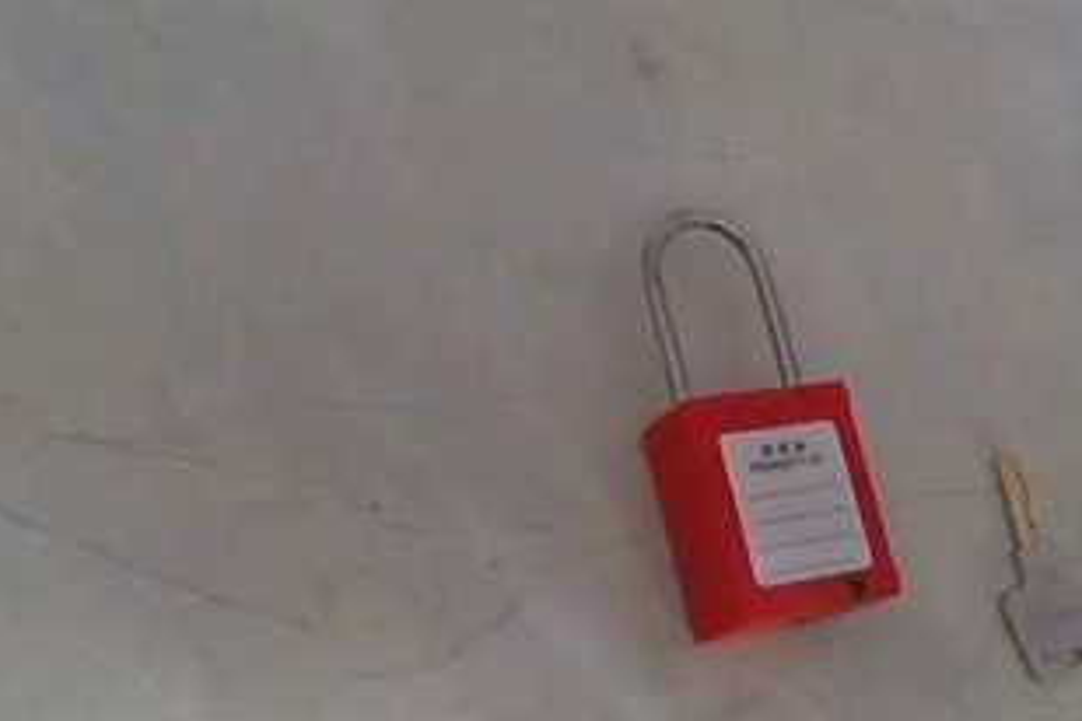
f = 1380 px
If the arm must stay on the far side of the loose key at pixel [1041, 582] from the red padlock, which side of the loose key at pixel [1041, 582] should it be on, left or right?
Right
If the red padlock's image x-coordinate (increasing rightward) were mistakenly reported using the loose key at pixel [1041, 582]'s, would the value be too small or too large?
Too large
